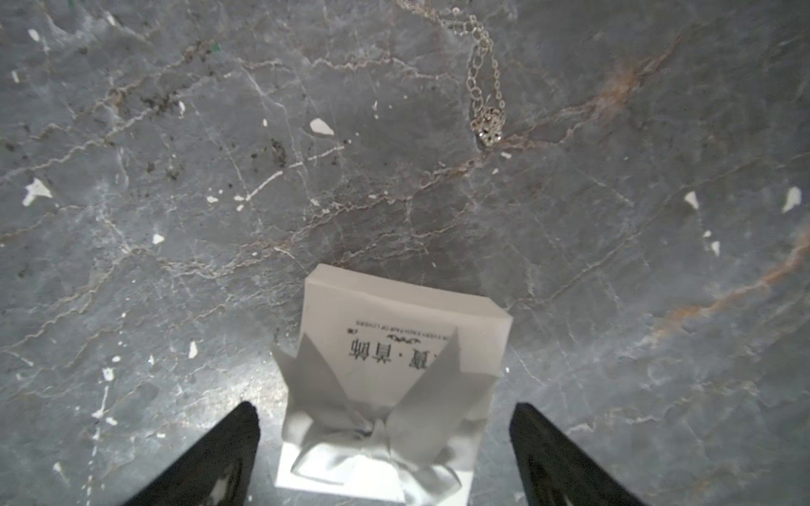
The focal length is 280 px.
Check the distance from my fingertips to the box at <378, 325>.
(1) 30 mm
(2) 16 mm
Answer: 1
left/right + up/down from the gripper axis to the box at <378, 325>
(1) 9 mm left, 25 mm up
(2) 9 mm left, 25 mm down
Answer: 1
